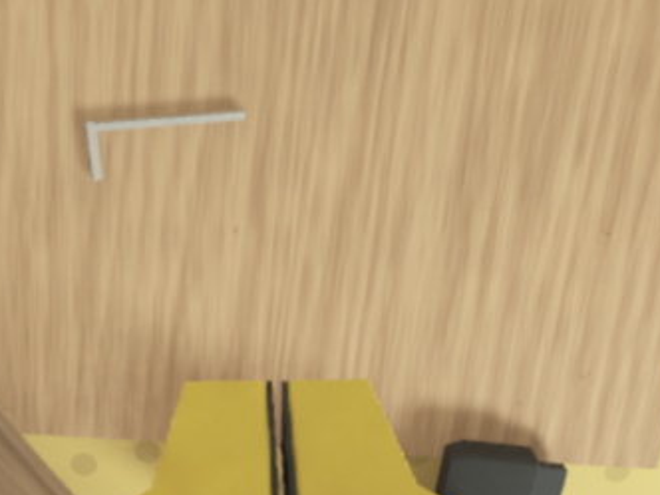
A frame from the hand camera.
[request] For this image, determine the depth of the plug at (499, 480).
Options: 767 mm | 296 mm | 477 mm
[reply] 296 mm
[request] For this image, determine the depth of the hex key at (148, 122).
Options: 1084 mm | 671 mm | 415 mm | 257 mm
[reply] 257 mm
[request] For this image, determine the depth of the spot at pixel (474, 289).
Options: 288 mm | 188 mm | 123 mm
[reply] 288 mm
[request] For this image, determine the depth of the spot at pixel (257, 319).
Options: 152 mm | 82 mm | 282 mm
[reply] 282 mm
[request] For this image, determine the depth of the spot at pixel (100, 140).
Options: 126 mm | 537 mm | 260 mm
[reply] 260 mm
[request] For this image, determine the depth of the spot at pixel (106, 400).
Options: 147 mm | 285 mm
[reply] 285 mm
